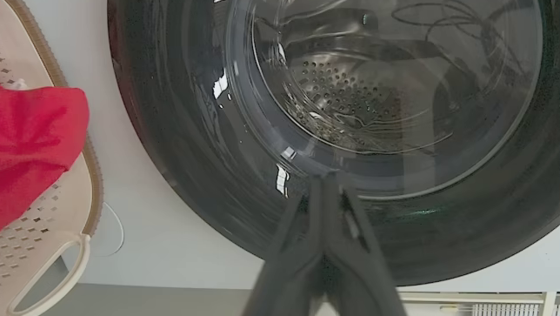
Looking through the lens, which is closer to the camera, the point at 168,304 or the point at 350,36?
the point at 350,36

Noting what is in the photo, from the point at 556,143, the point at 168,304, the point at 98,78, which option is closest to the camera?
the point at 556,143

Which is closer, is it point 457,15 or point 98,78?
point 457,15

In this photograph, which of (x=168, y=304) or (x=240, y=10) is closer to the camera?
(x=240, y=10)

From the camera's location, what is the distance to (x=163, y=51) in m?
0.38

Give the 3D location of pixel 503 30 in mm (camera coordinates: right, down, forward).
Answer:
(190, -108, 337)

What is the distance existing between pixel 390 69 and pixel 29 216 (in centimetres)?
40.6

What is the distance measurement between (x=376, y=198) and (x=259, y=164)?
123 mm

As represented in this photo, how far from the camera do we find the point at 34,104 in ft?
1.22

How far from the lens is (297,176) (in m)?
0.46

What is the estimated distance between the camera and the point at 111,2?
366mm

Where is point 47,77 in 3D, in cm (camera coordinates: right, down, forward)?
(-22.6, -8.0, 43.9)

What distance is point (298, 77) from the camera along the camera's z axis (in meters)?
0.42

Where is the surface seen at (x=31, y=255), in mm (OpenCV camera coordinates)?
(-241, 93, 458)

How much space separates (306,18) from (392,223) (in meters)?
0.22

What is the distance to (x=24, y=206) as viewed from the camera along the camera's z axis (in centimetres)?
38.6

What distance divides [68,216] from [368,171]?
0.32 m

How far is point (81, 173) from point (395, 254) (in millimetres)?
346

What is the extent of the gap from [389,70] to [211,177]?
0.20 m

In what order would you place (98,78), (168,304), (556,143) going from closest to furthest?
(556,143) → (98,78) → (168,304)

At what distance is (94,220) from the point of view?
1.612 ft

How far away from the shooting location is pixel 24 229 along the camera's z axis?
482 mm

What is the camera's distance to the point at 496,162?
383 mm
